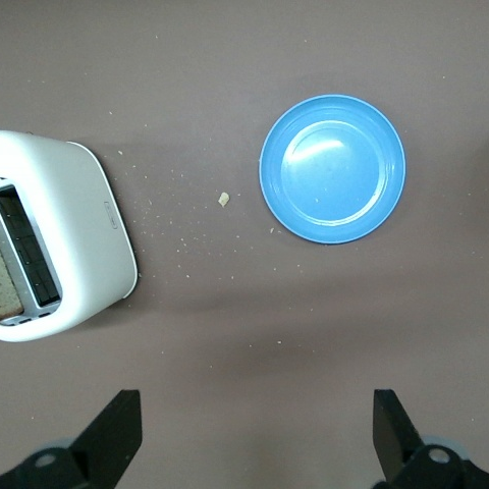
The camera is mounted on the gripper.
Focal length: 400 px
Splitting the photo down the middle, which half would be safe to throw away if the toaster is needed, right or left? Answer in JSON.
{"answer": "right"}
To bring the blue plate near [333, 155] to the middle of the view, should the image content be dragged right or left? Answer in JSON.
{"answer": "left"}
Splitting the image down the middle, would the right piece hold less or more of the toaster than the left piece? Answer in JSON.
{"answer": "less"}
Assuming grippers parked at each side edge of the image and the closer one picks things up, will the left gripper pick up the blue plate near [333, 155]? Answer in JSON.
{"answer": "no"}
